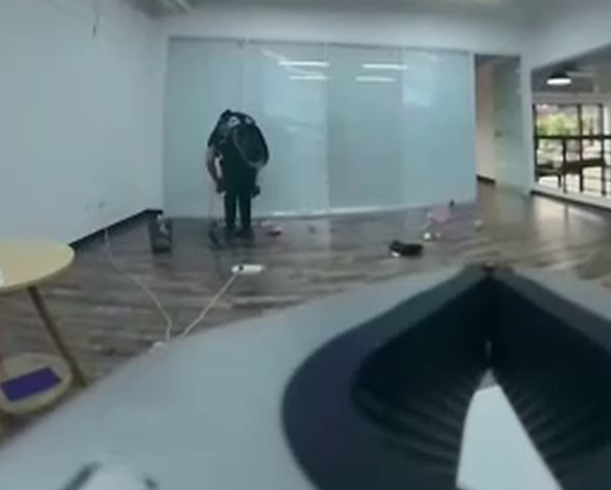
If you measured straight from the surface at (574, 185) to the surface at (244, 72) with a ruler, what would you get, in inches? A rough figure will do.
My estimate is 191 in.
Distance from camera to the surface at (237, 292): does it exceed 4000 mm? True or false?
False.
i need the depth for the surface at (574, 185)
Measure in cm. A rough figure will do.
424 cm, roughly.
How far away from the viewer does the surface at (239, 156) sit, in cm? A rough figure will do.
That's 389 cm.
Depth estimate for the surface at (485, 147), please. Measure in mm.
Roughly 5421 mm from the viewpoint.
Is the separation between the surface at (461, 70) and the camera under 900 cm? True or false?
True.
